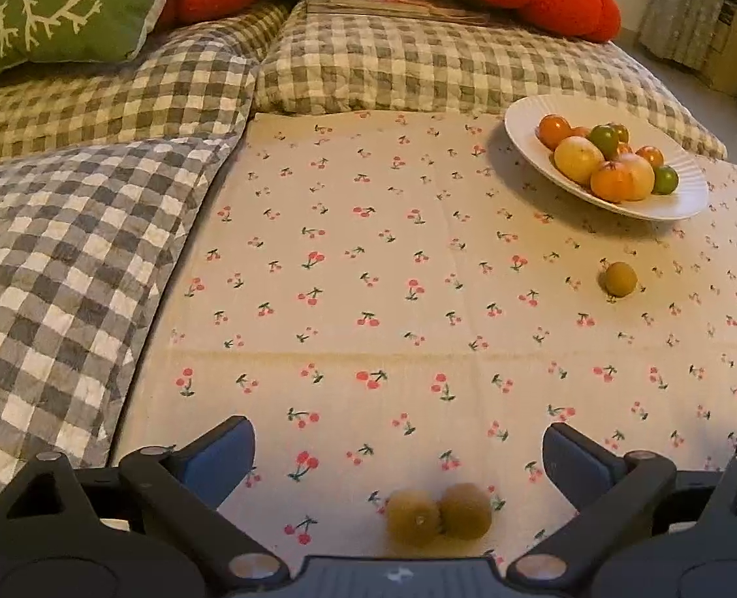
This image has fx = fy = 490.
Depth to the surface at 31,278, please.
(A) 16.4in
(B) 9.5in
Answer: B
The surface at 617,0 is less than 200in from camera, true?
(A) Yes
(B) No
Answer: A
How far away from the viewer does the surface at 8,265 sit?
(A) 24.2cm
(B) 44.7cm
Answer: A
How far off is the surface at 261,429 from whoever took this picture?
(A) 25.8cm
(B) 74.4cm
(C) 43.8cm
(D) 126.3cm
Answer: A
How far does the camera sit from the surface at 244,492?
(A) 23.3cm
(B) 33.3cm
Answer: A
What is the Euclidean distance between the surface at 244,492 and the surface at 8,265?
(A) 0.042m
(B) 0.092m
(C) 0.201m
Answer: C
